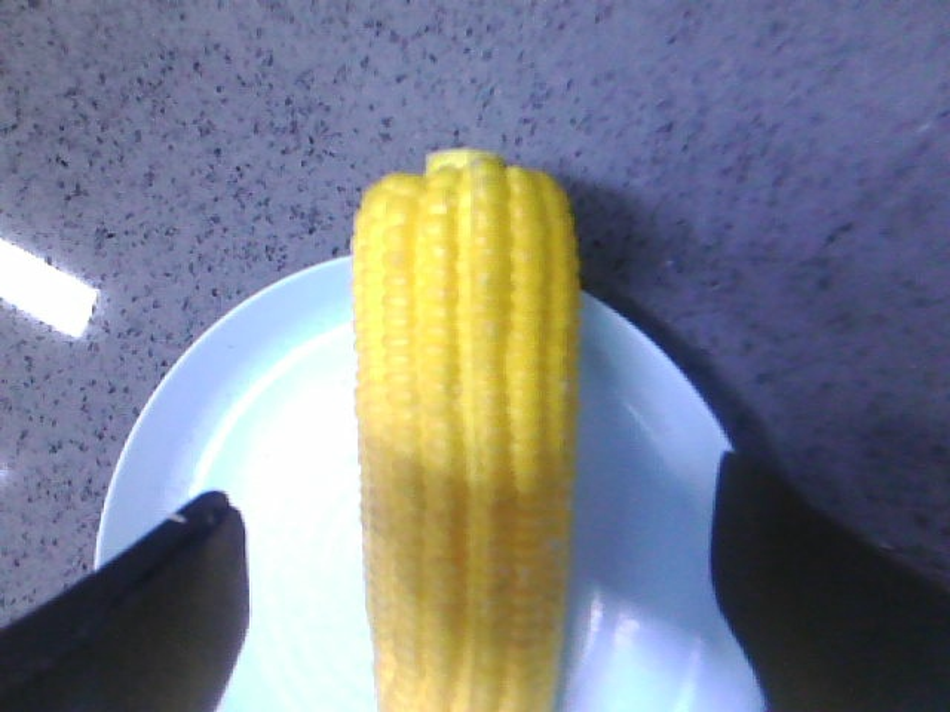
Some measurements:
Measure the sideways offset of the plate at column 248, row 419 from the jaws. In millimetres, please.
71 to the left
my fingertips and the corn at column 466, row 289: how far apart (millimetres)? Digits only.
52
Estimate how much forward motion is left before the fingertips draw level with the plate at column 248, row 419. In millimetres, please. Digits only.
102
